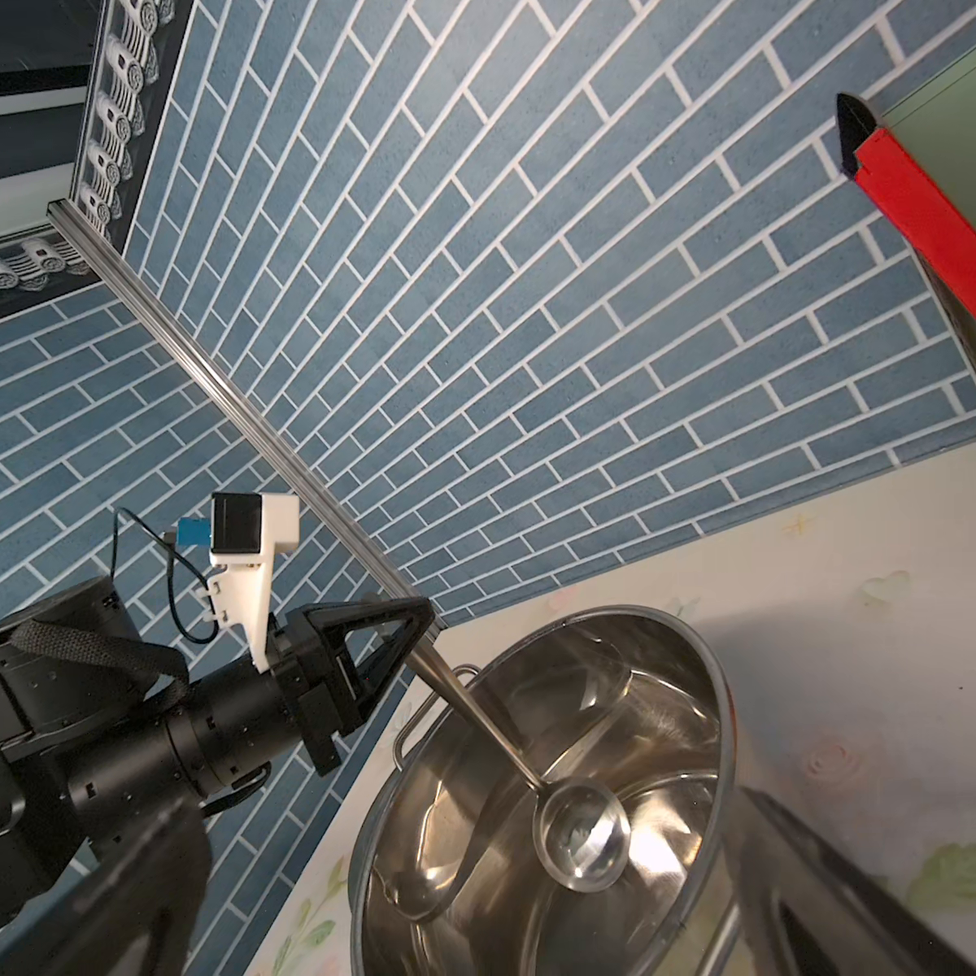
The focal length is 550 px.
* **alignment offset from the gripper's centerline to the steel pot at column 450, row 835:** Left by 0.2 cm and down by 31.5 cm.
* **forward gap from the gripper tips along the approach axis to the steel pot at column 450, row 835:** 21.2 cm.
